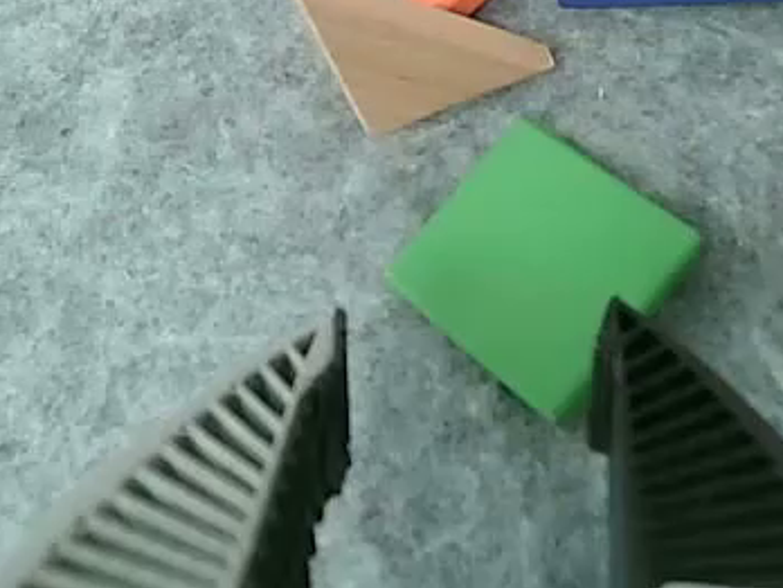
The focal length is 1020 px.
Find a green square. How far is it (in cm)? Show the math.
Pixel: (543, 264)
Edge pixels: (474, 358), (611, 172)
Span in pixels = sqrt((611 - 474)^2 + (358 - 172)^2) = 231 px
True span: about 3.1 cm
Distance = focal length * true span / span in pixels = 1020 * 3.1 / 231 = 13.7 cm
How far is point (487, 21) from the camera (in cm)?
15.8
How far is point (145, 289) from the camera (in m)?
0.156
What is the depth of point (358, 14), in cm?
15.3
